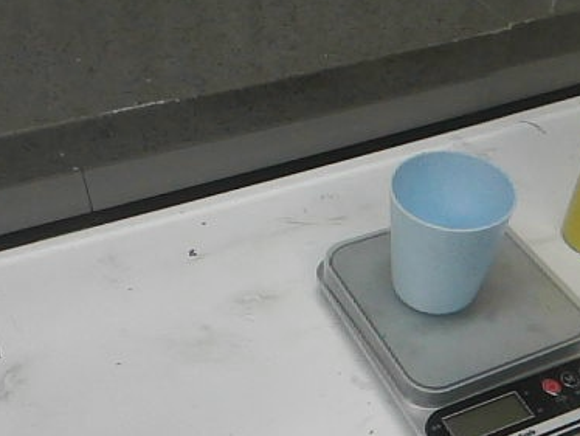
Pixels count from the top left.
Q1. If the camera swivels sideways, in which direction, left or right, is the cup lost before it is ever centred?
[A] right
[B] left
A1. [B]

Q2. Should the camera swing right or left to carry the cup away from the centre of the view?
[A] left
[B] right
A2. [A]

